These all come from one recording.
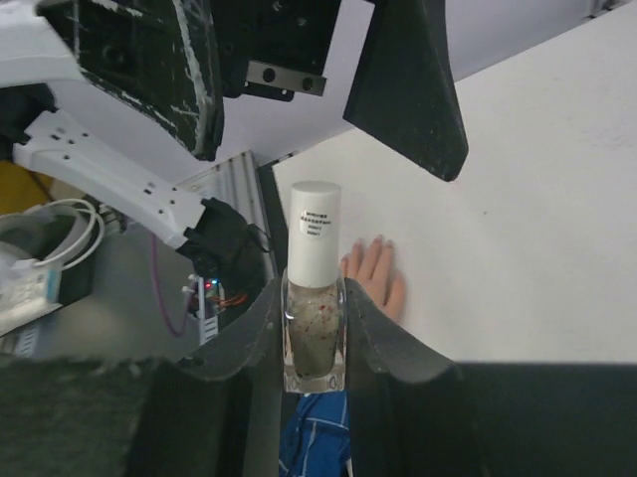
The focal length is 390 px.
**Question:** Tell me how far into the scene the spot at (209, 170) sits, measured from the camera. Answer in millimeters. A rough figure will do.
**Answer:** 812 mm

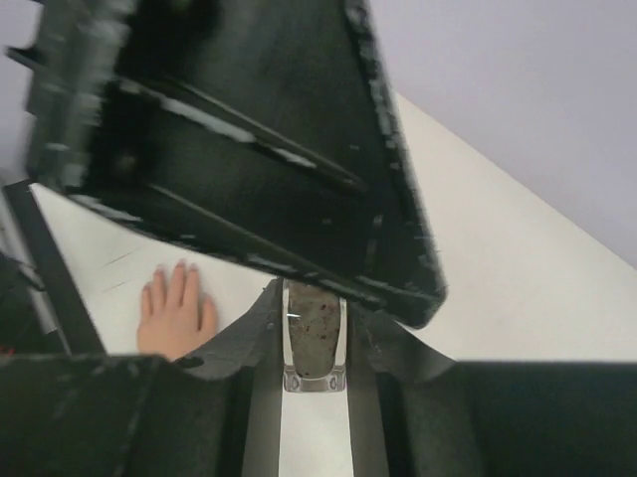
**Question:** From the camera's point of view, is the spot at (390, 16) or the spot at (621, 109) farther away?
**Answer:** The spot at (390, 16)

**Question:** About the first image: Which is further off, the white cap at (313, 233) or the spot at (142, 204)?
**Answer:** The spot at (142, 204)

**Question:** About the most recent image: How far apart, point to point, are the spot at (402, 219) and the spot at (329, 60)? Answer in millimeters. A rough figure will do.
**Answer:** 36 mm

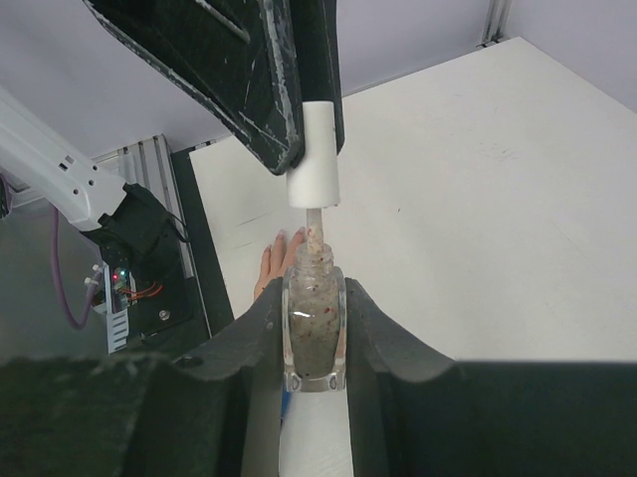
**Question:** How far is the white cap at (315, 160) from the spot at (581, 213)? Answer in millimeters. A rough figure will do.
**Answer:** 557 mm

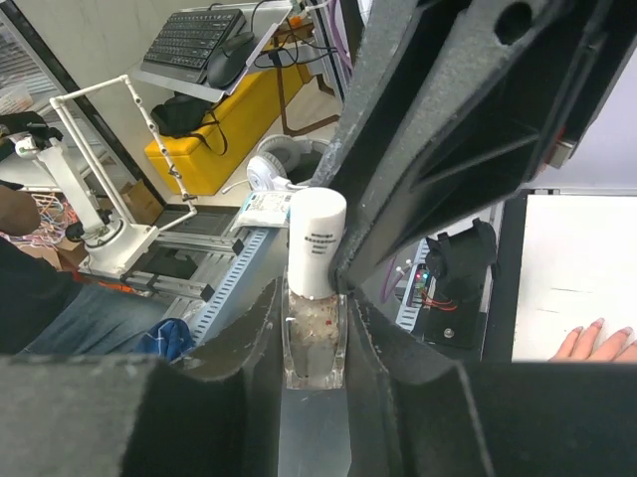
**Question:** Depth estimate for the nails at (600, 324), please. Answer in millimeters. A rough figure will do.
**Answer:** 497 mm

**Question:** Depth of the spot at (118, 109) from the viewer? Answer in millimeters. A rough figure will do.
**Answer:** 2326 mm

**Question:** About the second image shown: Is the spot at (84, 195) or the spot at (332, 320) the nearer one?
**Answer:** The spot at (84, 195)

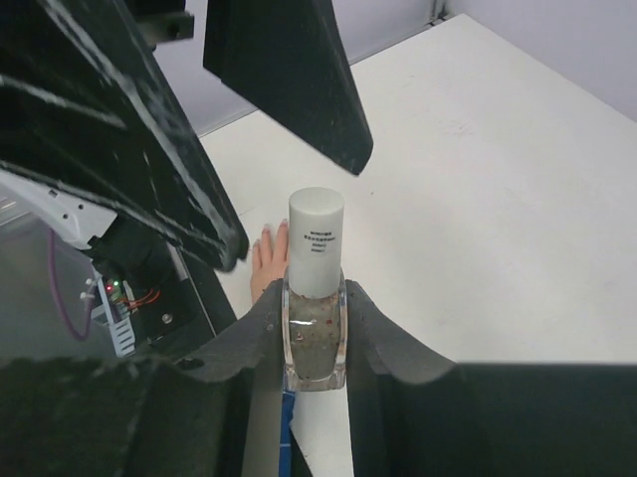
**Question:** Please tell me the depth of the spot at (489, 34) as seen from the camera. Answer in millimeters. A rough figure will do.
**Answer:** 778 mm

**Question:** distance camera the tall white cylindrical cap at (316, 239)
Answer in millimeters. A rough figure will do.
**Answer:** 106 mm

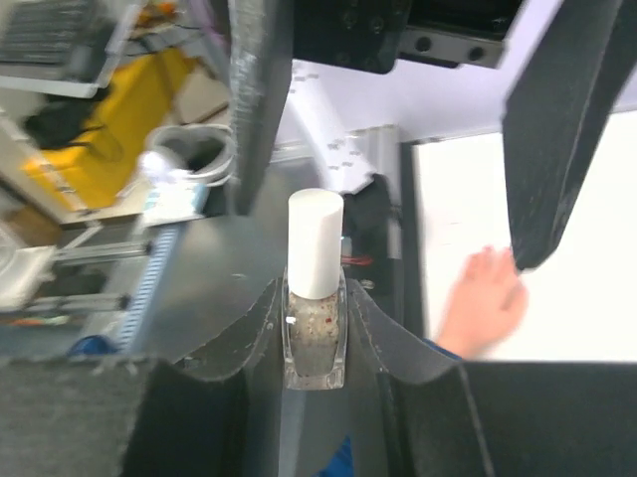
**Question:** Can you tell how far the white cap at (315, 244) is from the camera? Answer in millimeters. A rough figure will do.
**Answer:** 107 mm

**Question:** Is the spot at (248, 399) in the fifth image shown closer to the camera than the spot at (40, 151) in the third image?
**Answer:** Yes

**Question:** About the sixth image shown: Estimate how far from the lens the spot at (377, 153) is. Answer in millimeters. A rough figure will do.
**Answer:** 783 mm

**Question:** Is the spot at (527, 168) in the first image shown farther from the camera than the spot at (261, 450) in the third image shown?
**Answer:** Yes

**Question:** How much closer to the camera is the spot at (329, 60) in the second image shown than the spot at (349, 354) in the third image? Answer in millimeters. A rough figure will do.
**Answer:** 32 mm

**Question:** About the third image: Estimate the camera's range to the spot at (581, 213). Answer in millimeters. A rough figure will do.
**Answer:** 532 mm

